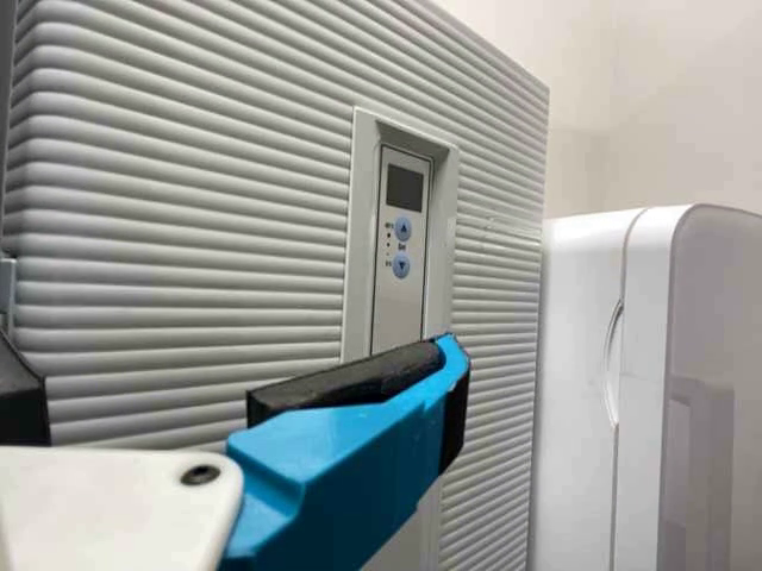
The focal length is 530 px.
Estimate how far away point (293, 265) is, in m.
0.21
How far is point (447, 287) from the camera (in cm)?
27.8
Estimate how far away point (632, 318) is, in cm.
30.9
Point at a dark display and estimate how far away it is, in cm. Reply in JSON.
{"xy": [403, 183], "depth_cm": 25.7}
